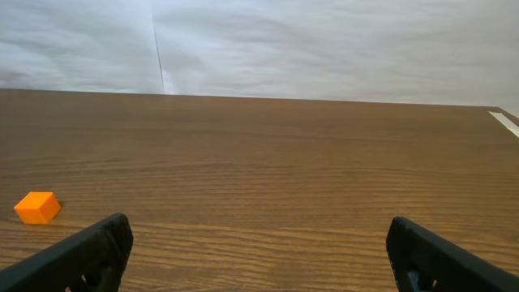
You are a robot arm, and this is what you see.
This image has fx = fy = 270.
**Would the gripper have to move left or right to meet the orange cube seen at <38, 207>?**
left

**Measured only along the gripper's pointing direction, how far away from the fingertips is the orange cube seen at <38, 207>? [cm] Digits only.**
12.2

